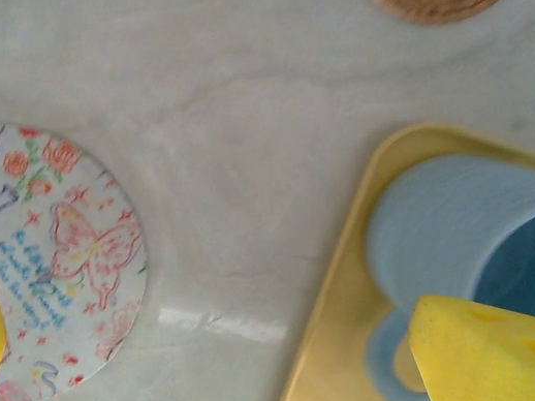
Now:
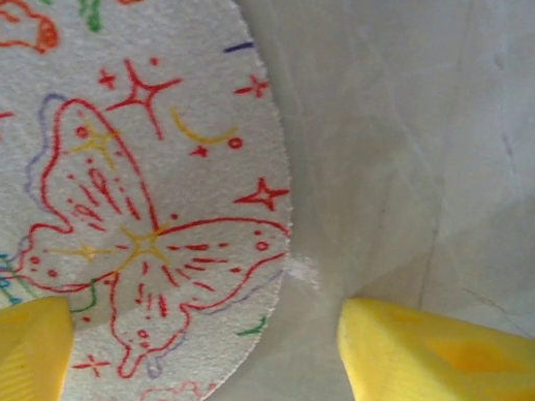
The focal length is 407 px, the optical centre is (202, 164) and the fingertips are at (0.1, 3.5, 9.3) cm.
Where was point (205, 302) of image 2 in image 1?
[121, 262]
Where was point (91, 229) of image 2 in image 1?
[75, 246]
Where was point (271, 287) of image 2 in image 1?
[141, 249]
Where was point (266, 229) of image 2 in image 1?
[131, 226]
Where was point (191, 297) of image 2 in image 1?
[116, 261]
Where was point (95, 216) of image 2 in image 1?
[76, 240]
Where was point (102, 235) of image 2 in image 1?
[79, 247]
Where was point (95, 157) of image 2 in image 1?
[70, 220]
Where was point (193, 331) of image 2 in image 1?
[121, 276]
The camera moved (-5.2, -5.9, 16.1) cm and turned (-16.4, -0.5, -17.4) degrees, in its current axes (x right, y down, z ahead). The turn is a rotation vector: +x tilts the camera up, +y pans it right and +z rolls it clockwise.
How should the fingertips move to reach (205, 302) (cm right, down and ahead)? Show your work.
In image 1: (121, 262)
Lens distortion: small
Corrected for the turn = (121, 262) rotated by (16.4, 0.5, 17.4) degrees = (118, 118)
Disparity in y = 118 - 302 = -184 px
Pixels from centre = 118 - 164 = -46 px
Depth = (focal length * move down - pixels from centre * move ahead) / disparity = (407 * (-5.9) - (-46) * 16.1) / (-184) = (-2401.3 - (-740.6)) / (-184) = -1660.7 / (-184) = 9.0 cm
Right of the camera = (x - centre x) * depth / focal length = (205 - 202) * 9.0 / 407 = 0.1 cm
Down from the camera = (y - centre y) * depth / focal length = (302 - 164) * 9.0 / 407 = 3.1 cm
Offset = (right, down, depth) - fingertips = (0.1, 3.1, 9.0) - (0.1, 3.5, 9.3) = (0.0, -0.4, -0.3) cm
Would closing now pinch that exact spot? yes
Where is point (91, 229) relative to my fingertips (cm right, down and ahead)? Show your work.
In image 1: (75, 246)
Lens distortion: small
Corrected for the turn = (75, 246) rotated by (16.4, 0.5, 17.4) degrees = (78, 89)
Disparity in y = 89 - 229 = -140 px
Pixels from centre = 89 - 164 = -75 px
Depth = (focal length * move down - pixels from centre * move ahead) / disparity = (407 * (-5.9) - (-75) * 16.1) / (-140) = (-2401.3 - (-1207.5)) / (-140) = -1193.8 / (-140) = 8.5 cm
Right of the camera = (x - centre x) * depth / focal length = (91 - 202) * 8.5 / 407 = -2.3 cm
Down from the camera = (y - centre y) * depth / focal length = (229 - 164) * 8.5 / 407 = 1.4 cm
Offset = (right, down, depth) - fingertips = (-2.3, 1.4, 8.5) - (0.1, 3.5, 9.3) = (-2.4, -2.1, -0.8) cm
Would closing now pinch that exact spot? no
